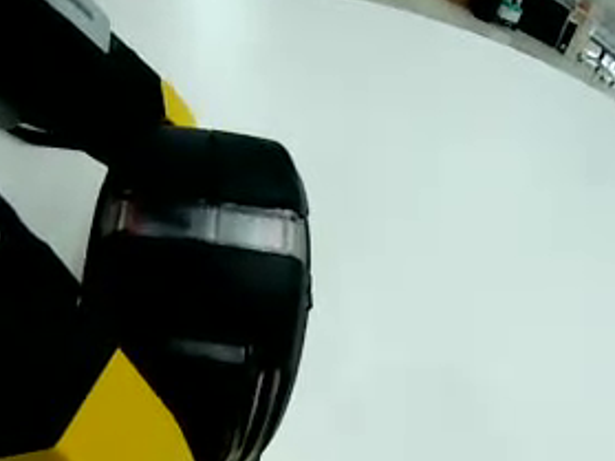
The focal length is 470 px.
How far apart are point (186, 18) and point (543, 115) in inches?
13.63

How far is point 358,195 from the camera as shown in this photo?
235mm

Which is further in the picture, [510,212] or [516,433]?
[510,212]

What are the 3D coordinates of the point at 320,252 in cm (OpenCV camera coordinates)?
(0.6, 0.9, 20.0)

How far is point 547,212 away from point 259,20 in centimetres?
27.1

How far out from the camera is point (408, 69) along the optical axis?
381 millimetres

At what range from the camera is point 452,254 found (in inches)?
8.89

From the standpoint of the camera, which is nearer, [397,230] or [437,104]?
[397,230]

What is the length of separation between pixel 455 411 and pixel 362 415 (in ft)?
0.134

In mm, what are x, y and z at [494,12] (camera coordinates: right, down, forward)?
(1942, -2109, 3933)

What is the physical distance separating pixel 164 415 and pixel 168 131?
59 millimetres

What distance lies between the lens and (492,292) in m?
0.217

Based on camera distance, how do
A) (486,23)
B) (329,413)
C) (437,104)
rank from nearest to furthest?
(329,413) → (437,104) → (486,23)

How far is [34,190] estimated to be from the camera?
18.3 cm

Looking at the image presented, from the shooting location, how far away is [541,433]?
17.1 cm

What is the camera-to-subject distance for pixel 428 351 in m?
0.181

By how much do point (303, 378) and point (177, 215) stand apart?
0.313 ft

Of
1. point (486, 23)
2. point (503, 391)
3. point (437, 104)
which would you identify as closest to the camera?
point (503, 391)

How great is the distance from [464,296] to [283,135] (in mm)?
126

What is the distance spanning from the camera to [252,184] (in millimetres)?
89

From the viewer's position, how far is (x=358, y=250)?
20.8 cm

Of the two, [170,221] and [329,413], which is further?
[329,413]

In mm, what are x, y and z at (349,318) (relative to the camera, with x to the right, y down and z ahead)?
(17, 33, 180)
